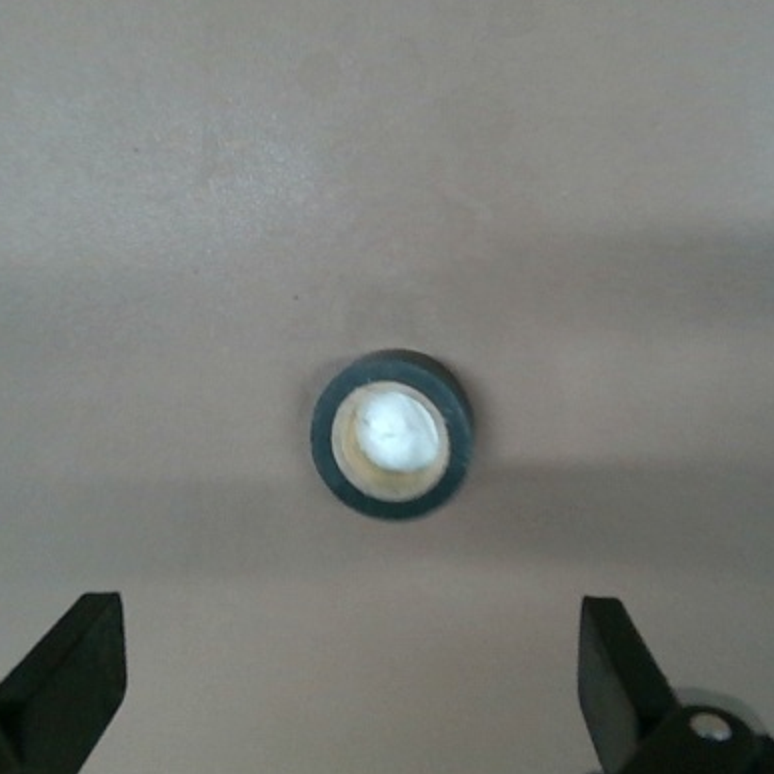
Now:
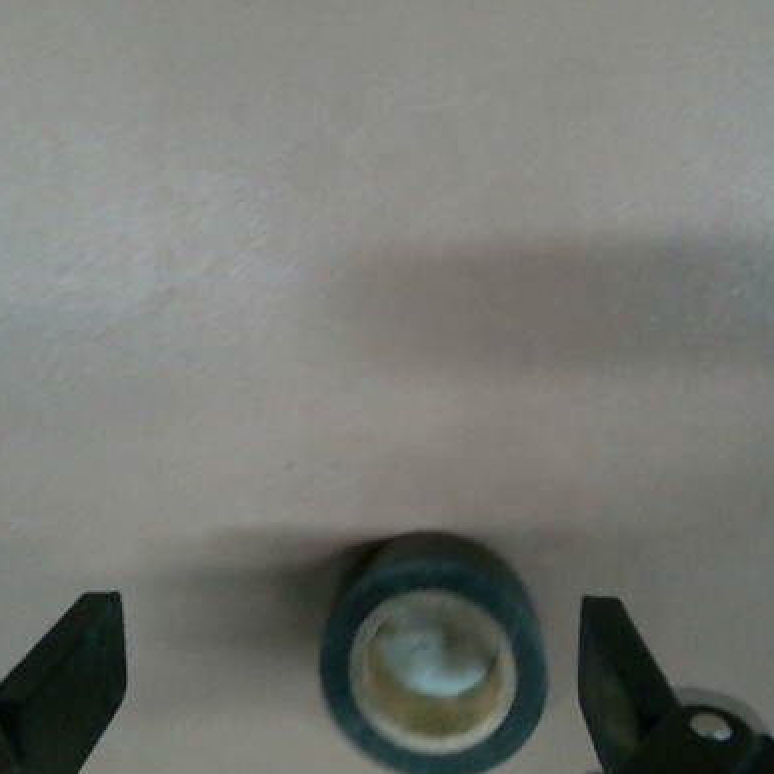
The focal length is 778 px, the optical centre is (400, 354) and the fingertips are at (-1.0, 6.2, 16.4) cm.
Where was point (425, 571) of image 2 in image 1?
[386, 367]
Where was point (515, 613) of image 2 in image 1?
[451, 401]
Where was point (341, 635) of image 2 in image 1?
[325, 413]
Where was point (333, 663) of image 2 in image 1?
[319, 433]
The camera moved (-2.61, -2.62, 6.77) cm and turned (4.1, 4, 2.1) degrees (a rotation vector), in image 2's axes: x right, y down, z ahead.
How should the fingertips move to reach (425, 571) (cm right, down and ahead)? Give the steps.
In image 1: (386, 367)
Lens distortion: small
Without the rotation = (386, 367) rotated by (-4.1, -4, -2.1) degrees = (333, 425)
Parallax in y = 425 - 571 = -146 px
Pixels from centre = 425 - 354 = 71 px
Depth = (focal length · move down - pixels from centre · move ahead) / parallax = (778 · (-2.62) - 71 · 6.77) / (-146) = (-2038.36 - 480.67) / (-146) = -2519.03 / (-146) = 17.3 cm
Right of the camera = (x - centre x) · depth / focal length = (425 - 400) · 17.3 / 778 = 0.6 cm
Down from the camera = (y - centre y) · depth / focal length = (571 - 354) · 17.3 / 778 = 4.8 cm
From the fingertips = (right, down, depth) - fingertips = (0.6, 4.8, 17.3) - (-1.0, 6.2, 16.4) = (1.6, -1.4, 0.9) cm
Between the fingers? maybe
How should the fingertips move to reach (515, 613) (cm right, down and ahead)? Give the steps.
In image 1: (451, 401)
Lens distortion: small
Without the rotation = (451, 401) rotated by (-4.1, -4, -2.1) degrees = (399, 456)
Parallax in y = 456 - 613 = -157 px
Pixels from centre = 456 - 354 = 102 px
Depth = (focal length · move down - pixels from centre · move ahead) / parallax = (778 · (-2.62) - 102 · 6.77) / (-157) = (-2038.36 - 690.54) / (-157) = -2728.9 / (-157) = 17.4 cm
Right of the camera = (x - centre x) · depth / focal length = (515 - 400) · 17.4 / 778 = 2.6 cm
Down from the camera = (y - centre y) · depth / focal length = (613 - 354) · 17.4 / 778 = 5.8 cm
From the fingertips = (right, down, depth) - fingertips = (2.6, 5.8, 17.4) - (-1.0, 6.2, 16.4) = (3.6, -0.4, 1.0) cm
Between the fingers? maybe
